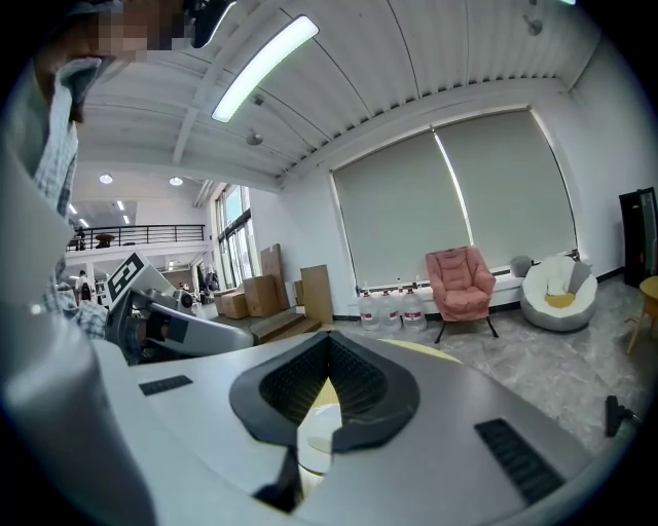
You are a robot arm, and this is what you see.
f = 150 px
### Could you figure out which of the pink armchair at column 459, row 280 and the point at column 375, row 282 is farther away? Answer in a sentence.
The more distant is the point at column 375, row 282.

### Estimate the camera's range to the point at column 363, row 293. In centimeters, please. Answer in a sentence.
The camera is 222 cm from the point at column 363, row 293.

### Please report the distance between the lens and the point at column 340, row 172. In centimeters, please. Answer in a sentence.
It's 243 cm away.

